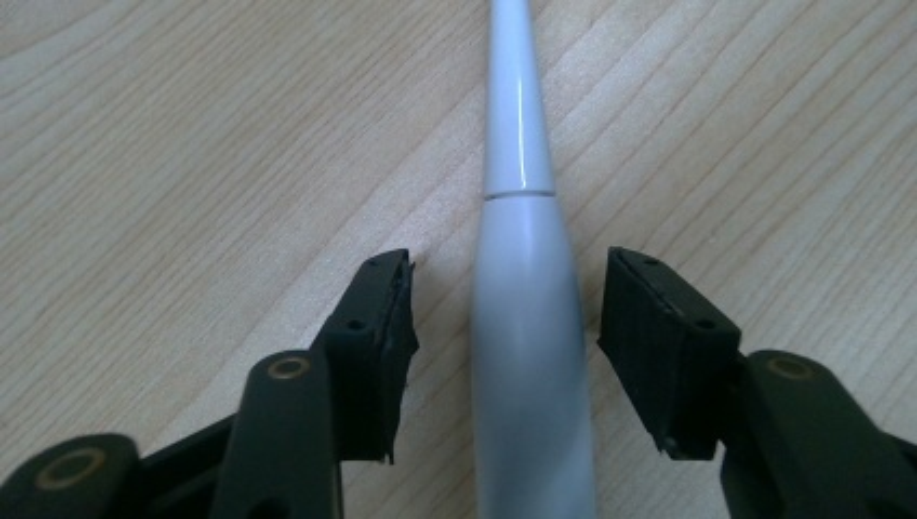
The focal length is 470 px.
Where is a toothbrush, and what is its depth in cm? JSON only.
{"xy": [524, 325], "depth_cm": 9.4}
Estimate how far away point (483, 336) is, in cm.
9.8
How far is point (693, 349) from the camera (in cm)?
6.7
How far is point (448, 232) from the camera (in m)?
0.12
